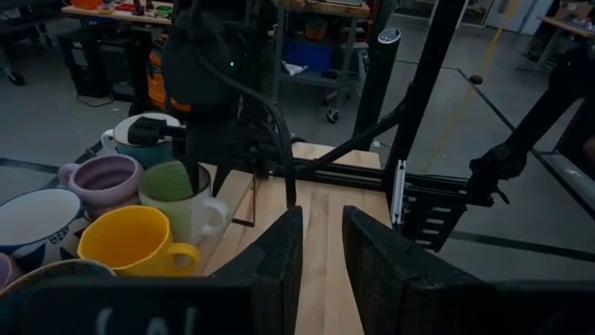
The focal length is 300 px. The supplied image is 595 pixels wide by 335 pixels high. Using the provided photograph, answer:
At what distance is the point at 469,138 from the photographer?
120.02 inches

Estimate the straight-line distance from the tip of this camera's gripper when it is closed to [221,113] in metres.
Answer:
0.222

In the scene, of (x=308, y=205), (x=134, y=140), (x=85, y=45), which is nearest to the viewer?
(x=134, y=140)

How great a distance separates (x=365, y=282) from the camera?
8.2 centimetres

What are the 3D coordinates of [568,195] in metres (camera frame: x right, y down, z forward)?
(2.176, 0.204, 2.412)

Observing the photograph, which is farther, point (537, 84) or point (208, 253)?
point (537, 84)

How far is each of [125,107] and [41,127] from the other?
2.312 ft

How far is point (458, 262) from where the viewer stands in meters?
1.762

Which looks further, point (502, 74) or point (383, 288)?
point (502, 74)

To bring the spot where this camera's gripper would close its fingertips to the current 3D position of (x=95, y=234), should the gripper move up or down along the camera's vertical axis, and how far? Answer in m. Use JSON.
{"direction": "down", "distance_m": 0.050}

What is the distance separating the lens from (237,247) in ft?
2.020

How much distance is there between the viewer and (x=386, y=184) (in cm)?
80.4

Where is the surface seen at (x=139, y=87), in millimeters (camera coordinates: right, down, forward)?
(-1632, -843, 3055)

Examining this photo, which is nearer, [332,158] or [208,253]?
[208,253]

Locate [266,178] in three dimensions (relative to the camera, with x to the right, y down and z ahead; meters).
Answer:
(-0.089, 0.020, 0.805)

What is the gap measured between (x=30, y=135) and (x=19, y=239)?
301.4 cm

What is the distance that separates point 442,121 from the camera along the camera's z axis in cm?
328.0

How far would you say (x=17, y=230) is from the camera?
0.301 m

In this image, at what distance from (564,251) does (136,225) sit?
2.500m

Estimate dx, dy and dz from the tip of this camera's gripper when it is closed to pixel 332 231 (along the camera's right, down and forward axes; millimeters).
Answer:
(64, 118, 573)

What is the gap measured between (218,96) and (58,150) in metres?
2.828

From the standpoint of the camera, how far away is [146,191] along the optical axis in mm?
374

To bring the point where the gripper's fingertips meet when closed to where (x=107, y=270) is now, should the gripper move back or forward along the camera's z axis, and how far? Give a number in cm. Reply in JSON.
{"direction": "forward", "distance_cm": 16.4}

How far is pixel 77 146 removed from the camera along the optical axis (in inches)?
97.18

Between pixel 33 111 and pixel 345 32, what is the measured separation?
310.8 cm

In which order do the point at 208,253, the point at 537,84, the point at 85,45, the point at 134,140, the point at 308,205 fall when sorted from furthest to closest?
the point at 537,84 > the point at 85,45 > the point at 308,205 > the point at 208,253 > the point at 134,140

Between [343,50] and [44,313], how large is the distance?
3.276 meters
